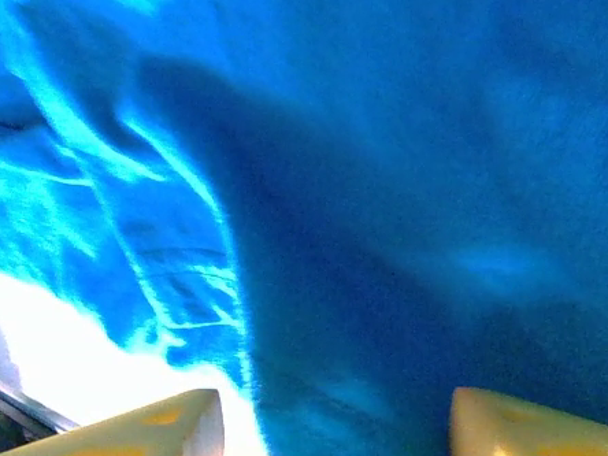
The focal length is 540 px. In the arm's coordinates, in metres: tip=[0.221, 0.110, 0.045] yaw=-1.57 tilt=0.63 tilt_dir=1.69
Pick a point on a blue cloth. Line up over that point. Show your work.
Blue cloth: pixel (373, 148)
Where the gripper would land: (366, 379)
Gap right in the picture ≈ -0.009 m
Gap up in the picture ≈ 0.040 m
Picture right, in the arm's axes = (cos(yaw), sin(yaw)) = (cos(-1.57), sin(-1.57)) = (0.001, -1.000)
Picture up, in the arm's axes = (-sin(yaw), cos(yaw)) = (1.000, 0.001)
Move = gap right * picture right + gap up * picture up = -0.009 * (0.001, -1.000) + 0.040 * (1.000, 0.001) = (0.040, 0.009) m
New position = tip + move = (0.221, 0.110) + (0.040, 0.009) = (0.261, 0.119) m
Length of the move = sqrt(0.040^2 + 0.009^2) = 0.041 m
Lined up before moving (within 0.02 m)? 0.041 >= 0.02, so no
